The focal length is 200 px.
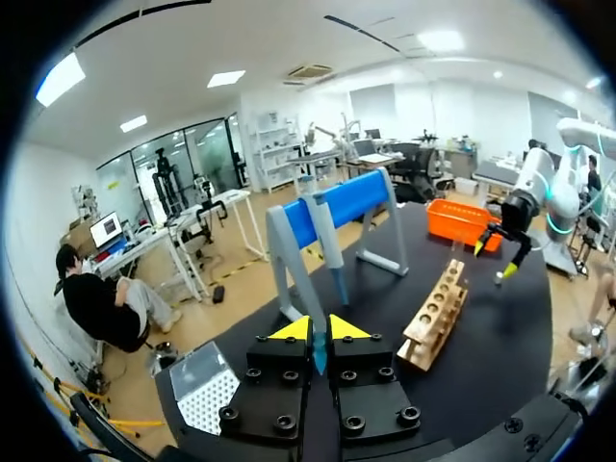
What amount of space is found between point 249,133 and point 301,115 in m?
1.513

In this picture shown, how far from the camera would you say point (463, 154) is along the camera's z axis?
9.196ft

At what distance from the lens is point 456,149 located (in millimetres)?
2973

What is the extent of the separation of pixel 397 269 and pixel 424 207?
49.6 centimetres

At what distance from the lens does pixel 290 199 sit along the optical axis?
379.9 cm

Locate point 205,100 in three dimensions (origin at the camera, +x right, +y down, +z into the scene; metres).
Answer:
(-2.509, -3.118, 3.222)

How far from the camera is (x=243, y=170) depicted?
17.602 ft

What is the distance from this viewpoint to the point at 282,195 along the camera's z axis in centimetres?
411.2

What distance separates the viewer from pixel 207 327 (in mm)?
1356

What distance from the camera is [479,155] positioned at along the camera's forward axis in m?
3.382

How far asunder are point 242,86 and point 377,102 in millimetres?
3764

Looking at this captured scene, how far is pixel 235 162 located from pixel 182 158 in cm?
157.9

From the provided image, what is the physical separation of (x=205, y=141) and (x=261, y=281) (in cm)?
479.1

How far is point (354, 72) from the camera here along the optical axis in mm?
3182

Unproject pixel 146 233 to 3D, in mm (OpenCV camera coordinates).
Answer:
(-1370, -61, 1206)

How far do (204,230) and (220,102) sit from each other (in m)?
3.483

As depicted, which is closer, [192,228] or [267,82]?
[192,228]

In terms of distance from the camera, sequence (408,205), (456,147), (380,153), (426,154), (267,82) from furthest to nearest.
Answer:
1. (267,82)
2. (456,147)
3. (380,153)
4. (426,154)
5. (408,205)

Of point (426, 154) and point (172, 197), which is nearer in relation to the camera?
point (426, 154)

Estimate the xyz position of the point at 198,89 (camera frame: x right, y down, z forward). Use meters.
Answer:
(-2.216, -2.795, 2.509)

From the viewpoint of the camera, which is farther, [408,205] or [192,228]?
[192,228]

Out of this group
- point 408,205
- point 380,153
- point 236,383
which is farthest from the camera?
point 380,153

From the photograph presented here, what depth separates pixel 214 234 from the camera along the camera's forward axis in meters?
2.981
